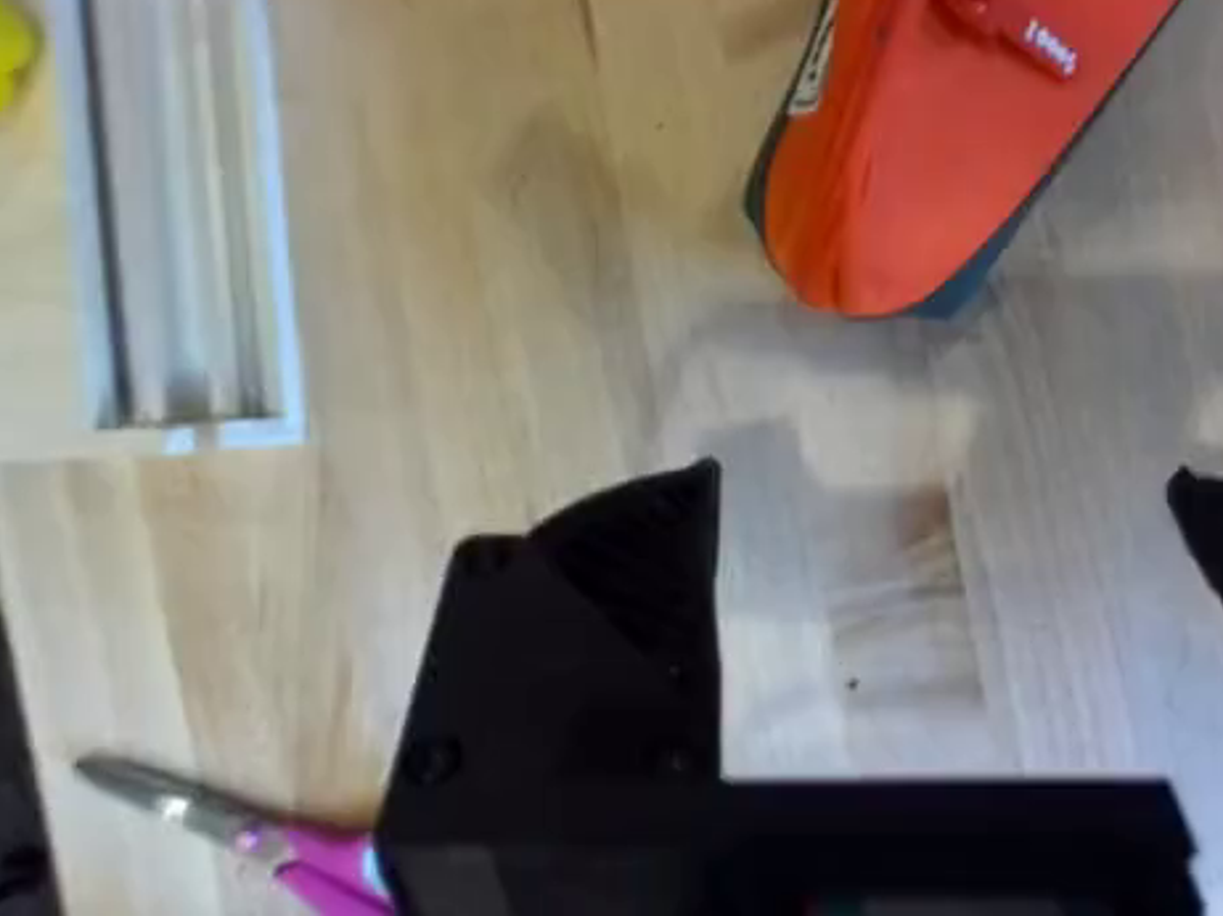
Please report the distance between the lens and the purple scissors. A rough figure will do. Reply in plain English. 14 inches.
